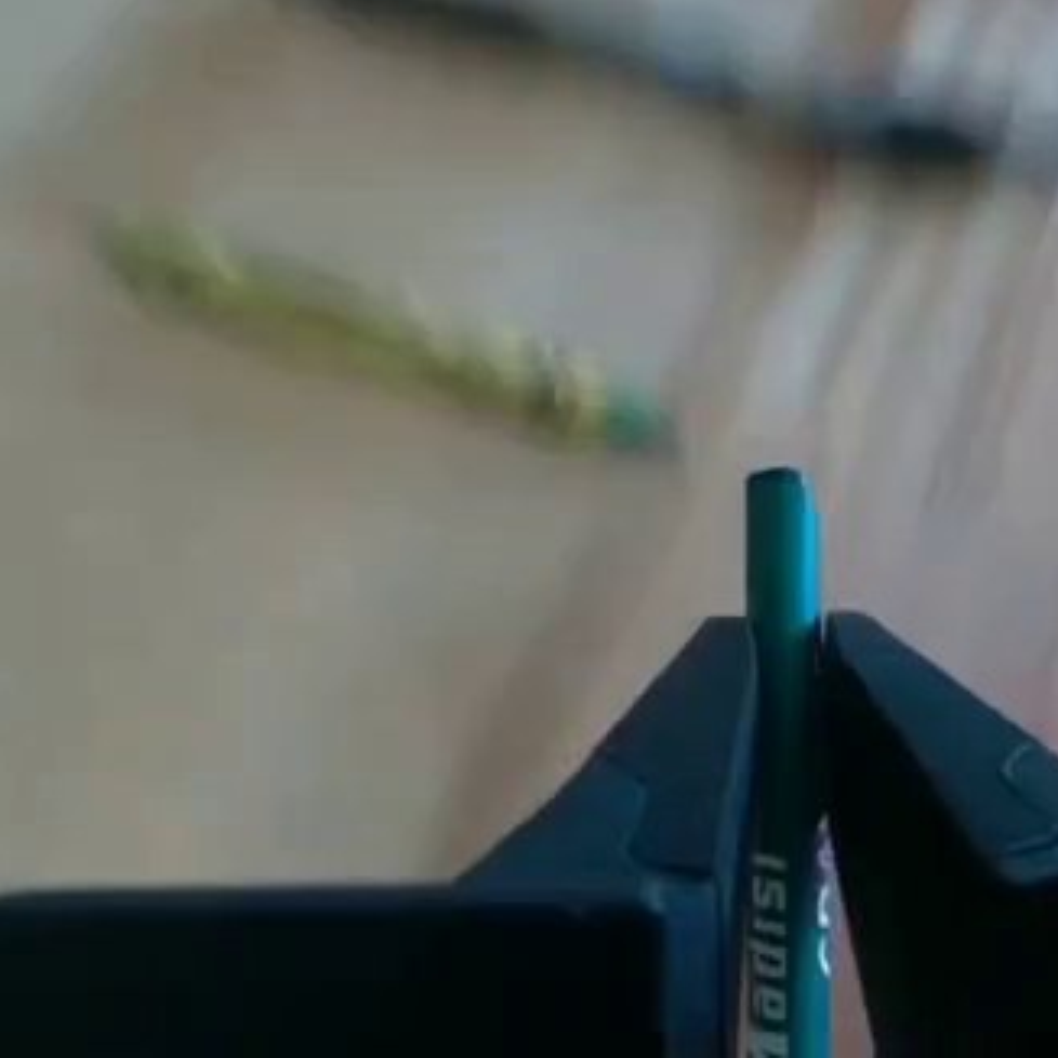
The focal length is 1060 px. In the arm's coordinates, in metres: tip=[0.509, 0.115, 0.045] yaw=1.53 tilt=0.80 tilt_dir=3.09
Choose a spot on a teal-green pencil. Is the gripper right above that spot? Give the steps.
Teal-green pencil: pixel (780, 653)
Where the gripper would land: (778, 662)
Error right in the picture ≈ -0.001 m
Error up in the picture ≈ -0.003 m
Picture right, in the arm's axes = (cos(yaw), sin(yaw)) = (cos(1.53), sin(1.53)) = (0.041, 0.999)
Picture up, in the arm's axes = (-sin(yaw), cos(yaw)) = (-0.999, 0.041)
Move = error right × picture right + error up × picture up = -0.001 × (0.041, 0.999) + (-0.003) × (-0.999, 0.041) = (0.003, -0.001) m
Goal = tip + move = (0.509, 0.115) + (0.003, -0.001) = (0.512, 0.114) m
Length of the move = √(0.003² + (-0.001)²) = 0.003 m
Lined up (within 0.02 m)? 0.003 < 0.02, so yes
